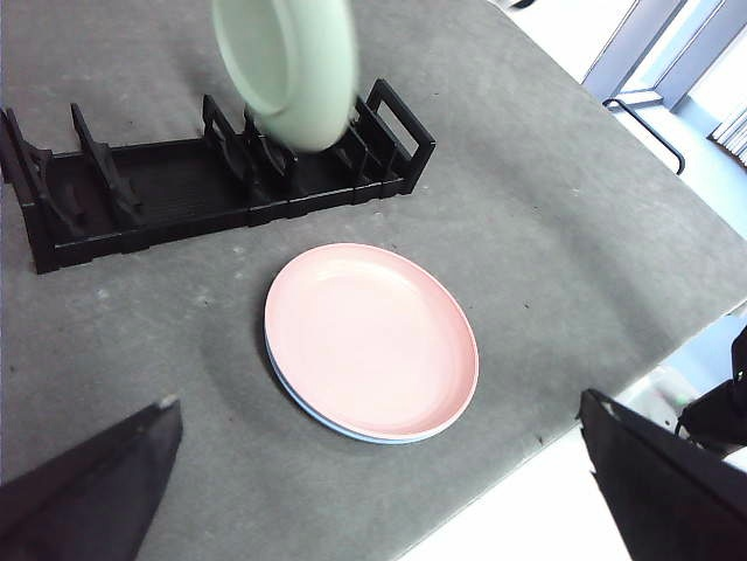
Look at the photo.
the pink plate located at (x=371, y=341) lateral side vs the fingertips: left
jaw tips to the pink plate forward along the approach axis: 340 millimeters
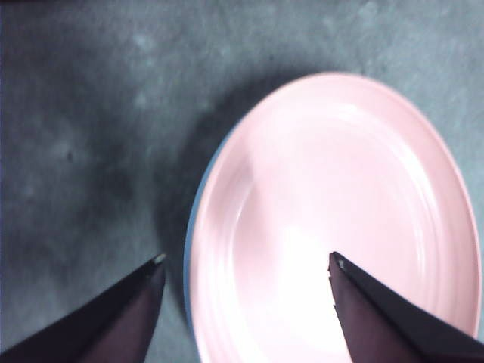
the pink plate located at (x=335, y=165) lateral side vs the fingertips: right
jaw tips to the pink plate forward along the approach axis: 95 millimeters
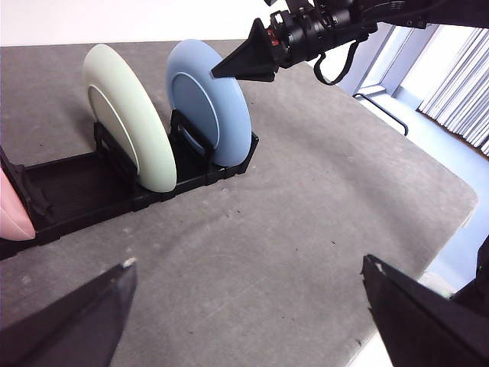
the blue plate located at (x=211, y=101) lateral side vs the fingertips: left
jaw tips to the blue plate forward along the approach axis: 364 millimeters
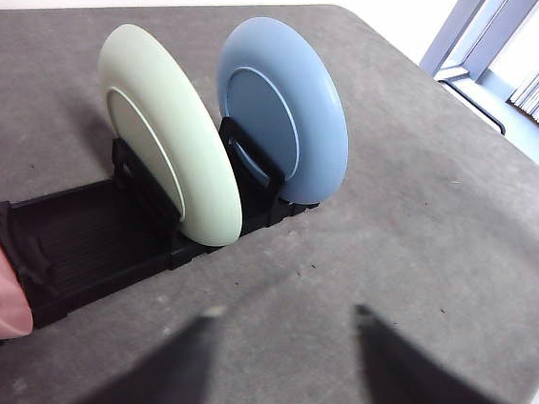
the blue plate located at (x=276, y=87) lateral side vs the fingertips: left
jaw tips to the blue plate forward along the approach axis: 292 millimeters
